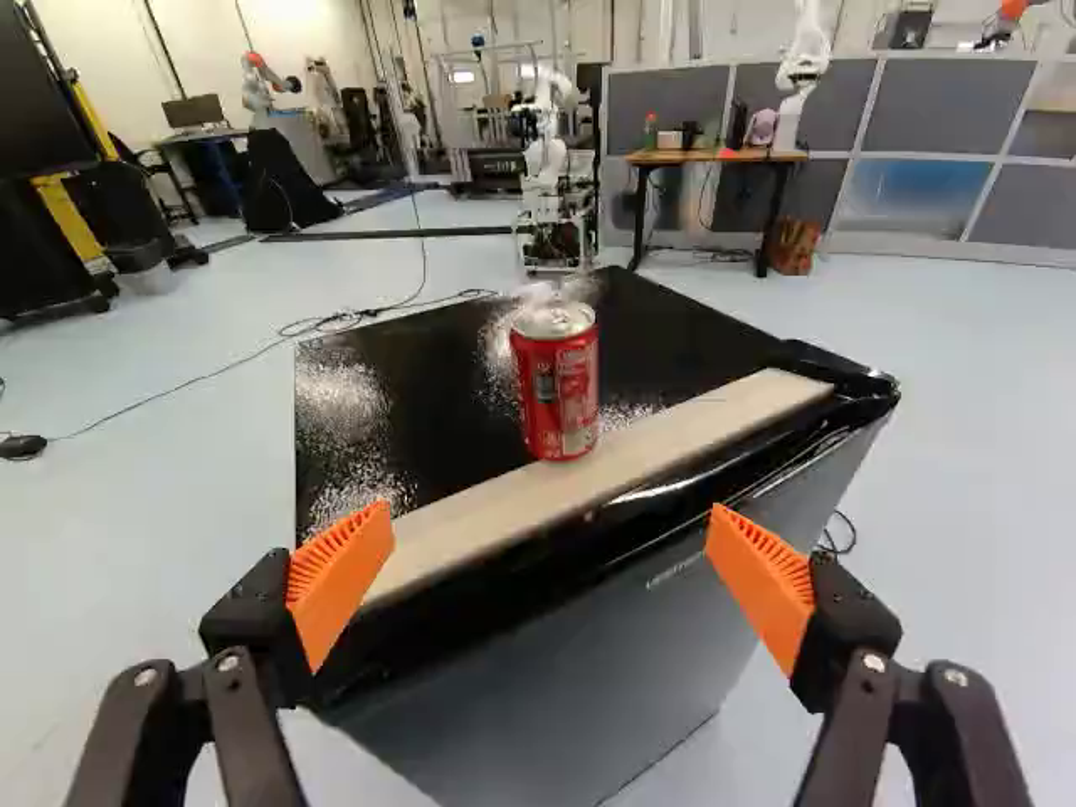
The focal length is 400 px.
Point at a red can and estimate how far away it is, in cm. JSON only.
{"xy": [555, 335], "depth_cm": 23.6}
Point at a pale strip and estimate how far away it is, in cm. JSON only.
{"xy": [495, 513], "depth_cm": 26.8}
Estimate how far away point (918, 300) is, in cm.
237.4
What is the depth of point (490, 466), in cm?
31.1
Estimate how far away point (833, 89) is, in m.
2.546
